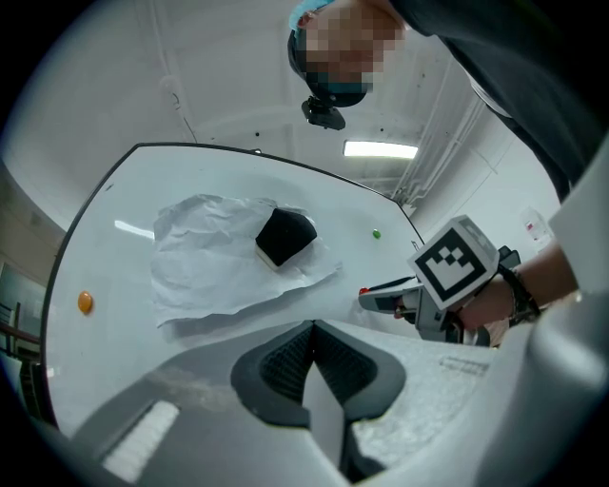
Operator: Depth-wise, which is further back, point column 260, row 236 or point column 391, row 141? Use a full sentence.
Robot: Checking point column 260, row 236 against point column 391, row 141, the farther from the camera turns out to be point column 391, row 141.
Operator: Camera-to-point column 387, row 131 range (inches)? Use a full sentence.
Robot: Seen from the camera, point column 387, row 131 lies at a depth of 80.5 inches.
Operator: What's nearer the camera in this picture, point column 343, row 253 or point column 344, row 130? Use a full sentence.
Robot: When point column 343, row 253 and point column 344, row 130 are compared by distance to the camera, the closer is point column 343, row 253.
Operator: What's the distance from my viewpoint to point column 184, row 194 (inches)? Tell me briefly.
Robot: The depth of point column 184, row 194 is 8.7 inches.
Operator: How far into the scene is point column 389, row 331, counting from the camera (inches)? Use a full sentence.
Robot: Point column 389, row 331 lies at roughly 9.8 inches from the camera.
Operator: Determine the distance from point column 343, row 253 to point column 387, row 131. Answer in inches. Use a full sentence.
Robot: The actual distance between point column 343, row 253 and point column 387, row 131 is close to 122.4 inches.
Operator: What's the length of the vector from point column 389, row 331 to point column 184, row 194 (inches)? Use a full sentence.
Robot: Point column 184, row 194 lies at a distance from point column 389, row 331 of about 19.6 inches.
